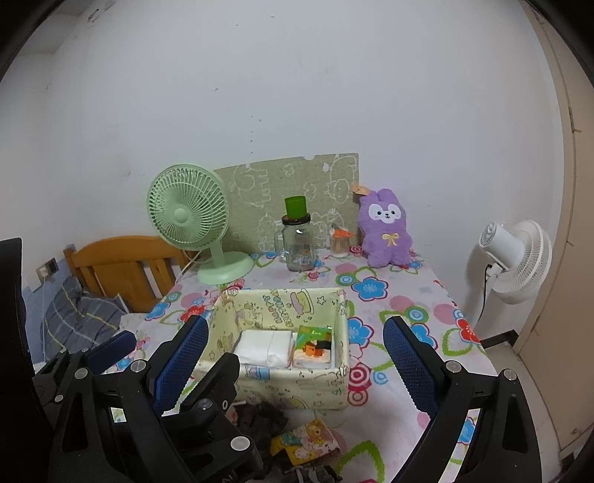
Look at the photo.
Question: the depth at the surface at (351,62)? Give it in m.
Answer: 0.464 m.

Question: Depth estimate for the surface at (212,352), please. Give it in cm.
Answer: 28.6 cm from the camera.

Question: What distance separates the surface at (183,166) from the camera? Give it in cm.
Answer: 42.6 cm, roughly.

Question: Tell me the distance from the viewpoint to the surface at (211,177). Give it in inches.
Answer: Looks like 17.7 in.

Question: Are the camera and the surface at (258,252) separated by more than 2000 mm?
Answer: no

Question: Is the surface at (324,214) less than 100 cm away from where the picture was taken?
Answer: yes

